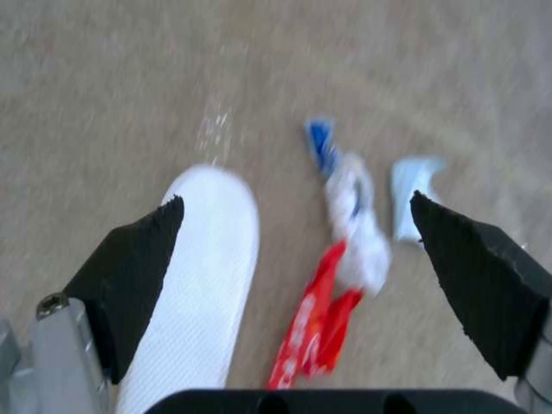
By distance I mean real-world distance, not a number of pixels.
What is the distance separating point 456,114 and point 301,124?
0.369m

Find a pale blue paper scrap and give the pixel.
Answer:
[410, 189]

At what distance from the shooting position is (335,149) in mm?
429

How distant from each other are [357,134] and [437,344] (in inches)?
10.23

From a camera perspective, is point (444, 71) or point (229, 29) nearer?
point (229, 29)

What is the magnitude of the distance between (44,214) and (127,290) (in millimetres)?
270

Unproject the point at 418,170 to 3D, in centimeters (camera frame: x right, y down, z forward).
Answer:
(23.3, -4.8, 45.9)

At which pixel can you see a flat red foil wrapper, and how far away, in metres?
[313, 338], 0.312 metres

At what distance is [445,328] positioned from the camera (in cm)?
40.0

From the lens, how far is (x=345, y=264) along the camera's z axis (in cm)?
33.7

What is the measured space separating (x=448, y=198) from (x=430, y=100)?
0.163 meters

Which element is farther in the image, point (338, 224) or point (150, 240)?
point (338, 224)

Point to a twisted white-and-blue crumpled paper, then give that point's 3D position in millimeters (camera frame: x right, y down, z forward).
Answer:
(353,230), at (95, 20, 349)

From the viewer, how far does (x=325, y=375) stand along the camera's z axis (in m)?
0.333

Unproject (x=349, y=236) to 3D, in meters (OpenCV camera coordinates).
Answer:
(0.089, 0.025, 0.345)

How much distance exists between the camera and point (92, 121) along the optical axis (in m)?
0.315

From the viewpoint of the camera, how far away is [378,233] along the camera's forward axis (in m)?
0.408

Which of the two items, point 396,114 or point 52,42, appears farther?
point 396,114

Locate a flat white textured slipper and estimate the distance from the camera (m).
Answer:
[192,287], 0.311 m

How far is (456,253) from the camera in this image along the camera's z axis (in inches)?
3.75

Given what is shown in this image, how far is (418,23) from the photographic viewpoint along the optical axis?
61.9 cm
